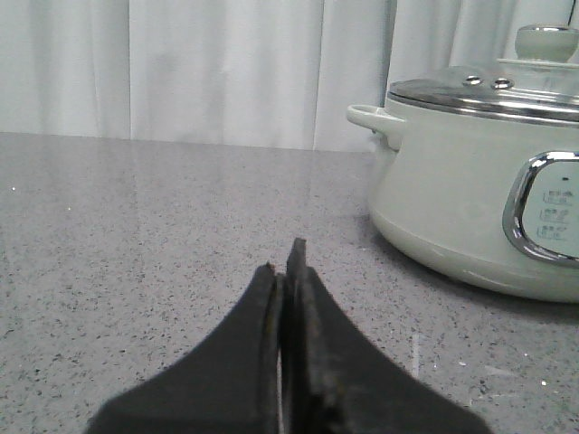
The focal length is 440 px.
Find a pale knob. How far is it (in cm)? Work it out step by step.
Pixel: (547, 41)
Endpoints: (546, 60), (547, 24)
Apparent span = sqrt((547 - 546)^2 + (60 - 24)^2) = 36 px
Actual span: about 2.7 cm
Depth = focal length * actual span / apparent span = 440 * 2.7 / 36 = 33.0 cm
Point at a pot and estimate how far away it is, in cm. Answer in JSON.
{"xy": [470, 199], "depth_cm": 30.6}
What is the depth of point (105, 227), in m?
0.413
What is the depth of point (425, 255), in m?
0.343
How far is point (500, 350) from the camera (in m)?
0.271
